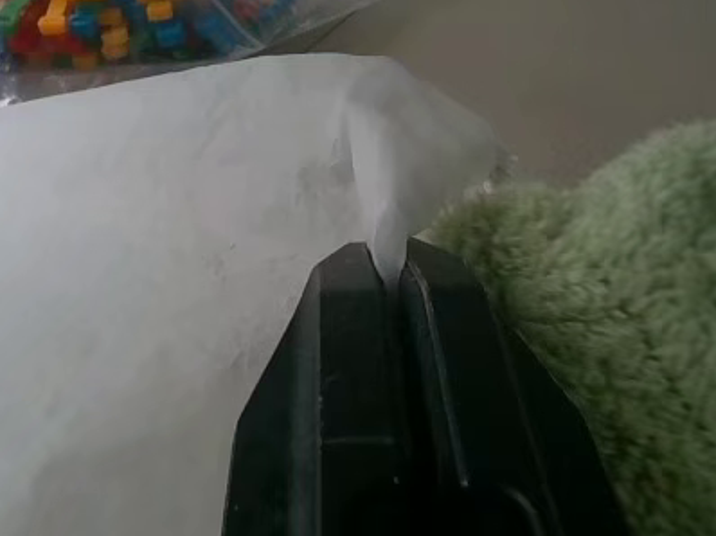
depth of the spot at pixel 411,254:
8.4 cm
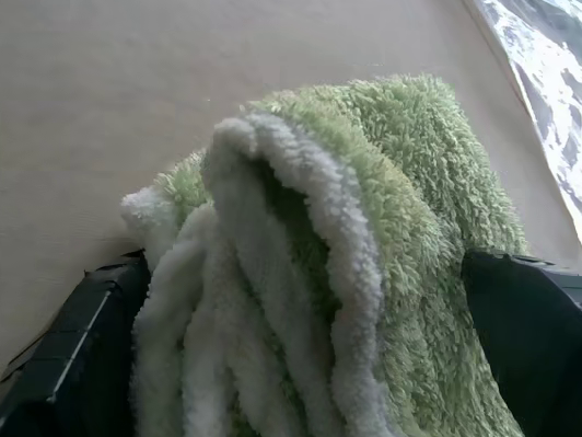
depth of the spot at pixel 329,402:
6.6 cm
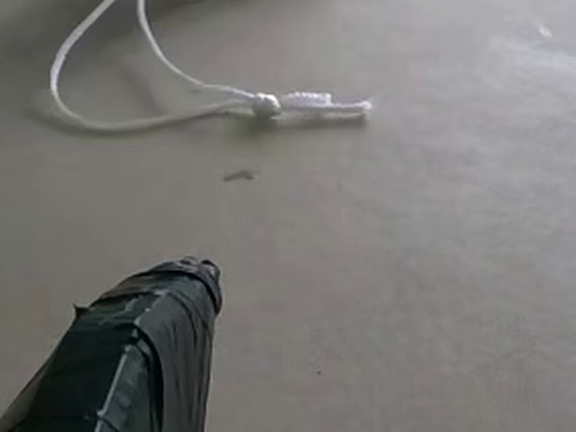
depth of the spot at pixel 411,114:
26.6 cm
